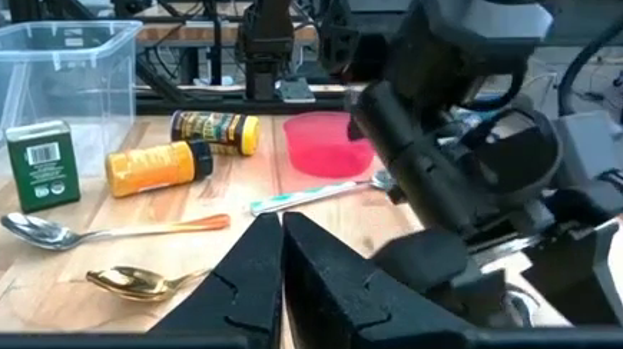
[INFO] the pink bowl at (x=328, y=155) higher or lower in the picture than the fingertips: Higher.
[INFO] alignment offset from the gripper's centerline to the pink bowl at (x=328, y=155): Right 8.0 cm, down 12.7 cm.
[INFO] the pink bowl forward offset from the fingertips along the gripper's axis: 40.5 cm.
